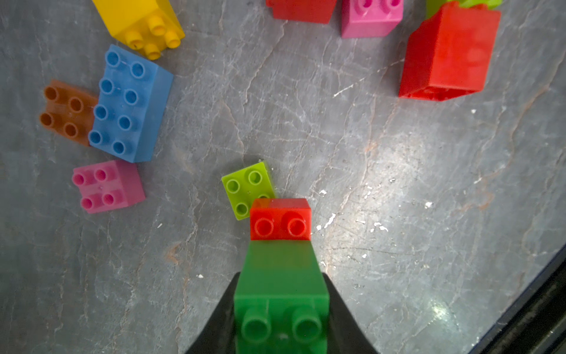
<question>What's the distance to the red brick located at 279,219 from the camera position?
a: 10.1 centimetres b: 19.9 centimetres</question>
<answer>a</answer>
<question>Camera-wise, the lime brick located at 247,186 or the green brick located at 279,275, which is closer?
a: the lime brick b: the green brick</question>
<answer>b</answer>
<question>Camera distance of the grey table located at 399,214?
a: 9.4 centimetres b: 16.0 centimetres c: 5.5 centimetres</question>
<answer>b</answer>
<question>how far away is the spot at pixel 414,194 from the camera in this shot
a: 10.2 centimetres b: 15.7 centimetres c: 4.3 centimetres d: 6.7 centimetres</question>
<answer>b</answer>
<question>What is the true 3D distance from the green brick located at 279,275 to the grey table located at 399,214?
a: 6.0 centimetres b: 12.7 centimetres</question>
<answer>b</answer>
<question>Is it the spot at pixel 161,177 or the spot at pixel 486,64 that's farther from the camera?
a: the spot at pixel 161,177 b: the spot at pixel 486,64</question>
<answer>a</answer>
